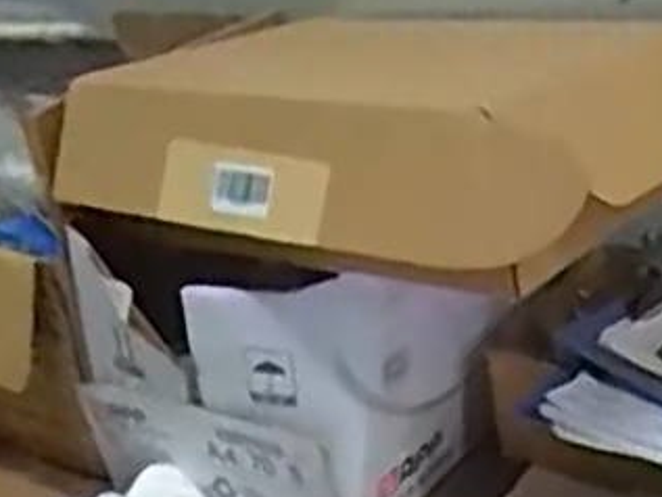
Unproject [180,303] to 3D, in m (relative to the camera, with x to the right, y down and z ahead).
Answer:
(-0.097, 0.036, 0.889)

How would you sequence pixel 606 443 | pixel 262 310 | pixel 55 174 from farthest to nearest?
pixel 55 174 > pixel 262 310 > pixel 606 443

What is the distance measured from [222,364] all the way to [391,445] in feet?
0.41

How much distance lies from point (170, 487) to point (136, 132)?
250 mm

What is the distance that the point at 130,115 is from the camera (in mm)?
889

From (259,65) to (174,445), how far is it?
27.1cm

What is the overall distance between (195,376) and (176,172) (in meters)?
0.14

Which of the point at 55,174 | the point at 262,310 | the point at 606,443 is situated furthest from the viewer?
the point at 55,174

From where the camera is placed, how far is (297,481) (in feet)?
2.88

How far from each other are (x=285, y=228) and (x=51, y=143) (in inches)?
9.35

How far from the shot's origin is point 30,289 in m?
1.03

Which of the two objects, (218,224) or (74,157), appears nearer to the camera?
(218,224)

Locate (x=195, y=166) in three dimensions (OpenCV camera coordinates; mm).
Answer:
(-86, -52, 863)

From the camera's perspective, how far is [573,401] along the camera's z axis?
2.656 ft

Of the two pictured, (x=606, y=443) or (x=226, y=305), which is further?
(x=226, y=305)

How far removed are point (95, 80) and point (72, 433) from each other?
0.30 metres

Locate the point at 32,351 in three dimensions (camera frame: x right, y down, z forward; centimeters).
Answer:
(-22.5, 7.8, 104.2)

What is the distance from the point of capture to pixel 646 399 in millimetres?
805

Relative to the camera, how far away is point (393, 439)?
91.3 cm

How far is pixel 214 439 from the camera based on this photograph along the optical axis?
93.2cm

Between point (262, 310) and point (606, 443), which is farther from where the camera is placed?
point (262, 310)

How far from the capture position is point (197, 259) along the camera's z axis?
0.86 meters

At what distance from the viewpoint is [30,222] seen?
1.13m
